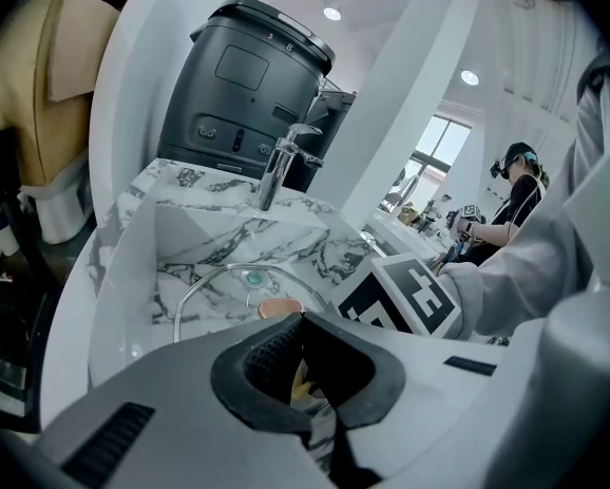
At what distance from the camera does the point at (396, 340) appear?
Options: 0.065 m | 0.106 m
0.065 m
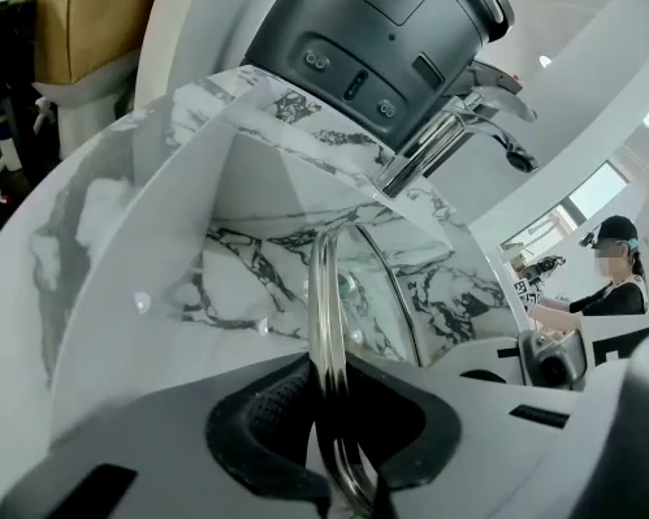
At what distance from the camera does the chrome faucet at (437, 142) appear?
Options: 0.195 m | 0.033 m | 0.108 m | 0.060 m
0.195 m
